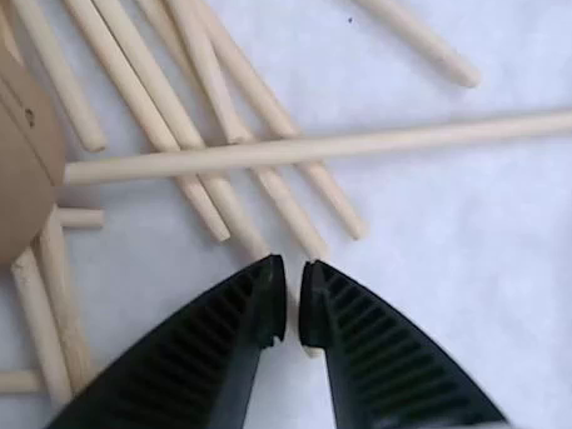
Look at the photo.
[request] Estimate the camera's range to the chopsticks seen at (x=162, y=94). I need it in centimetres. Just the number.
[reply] 14.1
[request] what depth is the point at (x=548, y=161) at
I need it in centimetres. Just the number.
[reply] 14.9
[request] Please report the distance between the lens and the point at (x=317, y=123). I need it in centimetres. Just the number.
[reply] 14.8
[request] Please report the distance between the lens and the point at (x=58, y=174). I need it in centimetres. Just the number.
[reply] 13.3
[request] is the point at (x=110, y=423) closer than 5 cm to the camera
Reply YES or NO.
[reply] NO
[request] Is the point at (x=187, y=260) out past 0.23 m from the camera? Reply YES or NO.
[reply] NO
